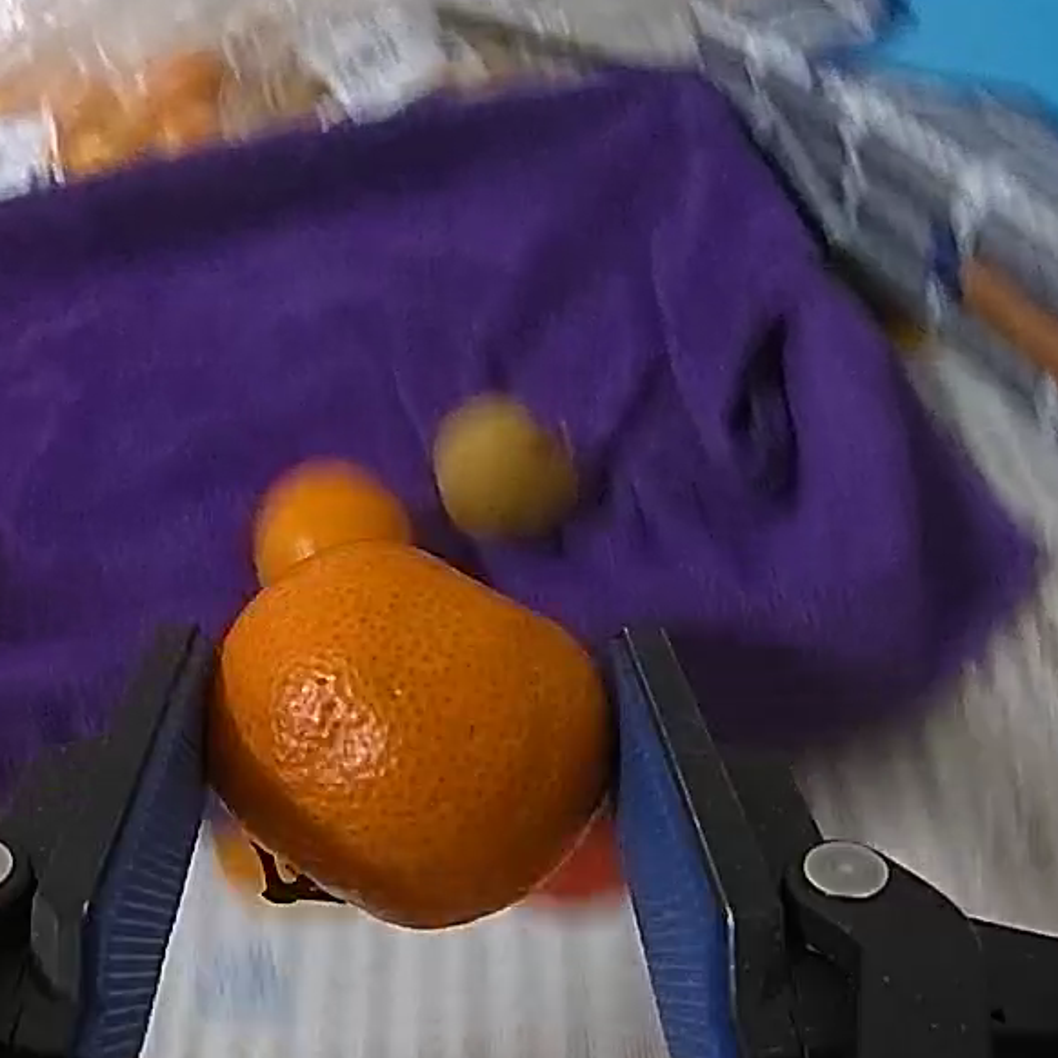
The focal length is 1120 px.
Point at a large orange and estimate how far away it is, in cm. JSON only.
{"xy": [411, 737], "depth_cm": 10.0}
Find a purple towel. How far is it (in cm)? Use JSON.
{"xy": [79, 384], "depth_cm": 31.7}
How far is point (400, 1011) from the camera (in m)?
0.160
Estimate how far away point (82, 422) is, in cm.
30.1
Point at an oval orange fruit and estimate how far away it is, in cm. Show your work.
Pixel: (320, 508)
Opposite edges: (253, 534), (391, 493)
Apparent size = √((391 - 253)² + (534 - 493)²) = 144 px
Actual size ≈ 2.8 cm
Depth = focal length · actual size / apparent size = 1120 · 2.8 / 144 = 21.8 cm
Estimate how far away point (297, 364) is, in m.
0.297
